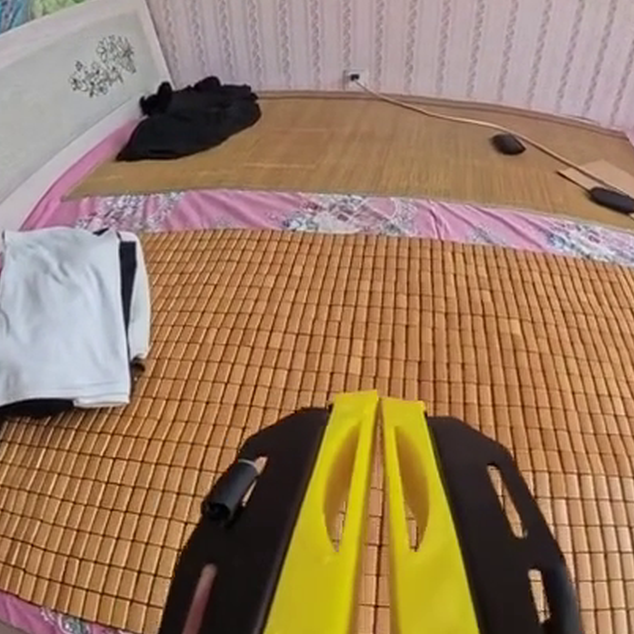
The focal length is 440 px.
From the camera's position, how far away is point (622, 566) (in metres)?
0.462

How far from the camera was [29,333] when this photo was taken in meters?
0.645

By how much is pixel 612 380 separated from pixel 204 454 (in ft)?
2.412

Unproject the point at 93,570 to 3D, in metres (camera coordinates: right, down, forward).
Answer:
(-0.335, 0.345, 0.535)

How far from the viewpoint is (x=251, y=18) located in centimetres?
178.1

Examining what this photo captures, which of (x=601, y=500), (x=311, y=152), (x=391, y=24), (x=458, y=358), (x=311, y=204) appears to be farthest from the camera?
(x=391, y=24)

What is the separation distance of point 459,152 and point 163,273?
3.303 feet

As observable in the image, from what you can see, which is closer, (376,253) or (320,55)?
(376,253)

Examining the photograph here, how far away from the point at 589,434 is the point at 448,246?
0.542 metres

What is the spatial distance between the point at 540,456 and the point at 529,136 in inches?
53.75

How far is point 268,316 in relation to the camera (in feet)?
2.880

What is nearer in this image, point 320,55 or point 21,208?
point 21,208

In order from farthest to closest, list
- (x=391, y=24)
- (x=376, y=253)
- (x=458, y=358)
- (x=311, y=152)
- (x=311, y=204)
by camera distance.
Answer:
1. (x=391, y=24)
2. (x=311, y=152)
3. (x=311, y=204)
4. (x=376, y=253)
5. (x=458, y=358)

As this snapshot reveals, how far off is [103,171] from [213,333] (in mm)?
1031

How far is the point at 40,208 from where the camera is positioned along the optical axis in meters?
1.353

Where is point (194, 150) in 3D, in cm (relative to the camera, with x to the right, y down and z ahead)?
(-43.5, -58.6, 151.1)

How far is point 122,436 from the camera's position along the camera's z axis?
2.287ft

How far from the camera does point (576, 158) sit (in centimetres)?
138.7

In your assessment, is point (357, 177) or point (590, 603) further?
point (357, 177)

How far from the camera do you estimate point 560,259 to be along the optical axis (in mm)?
965

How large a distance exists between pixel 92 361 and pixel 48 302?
0.129 m

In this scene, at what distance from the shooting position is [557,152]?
55.93 inches

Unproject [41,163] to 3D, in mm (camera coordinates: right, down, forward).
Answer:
(-949, -548, 1360)
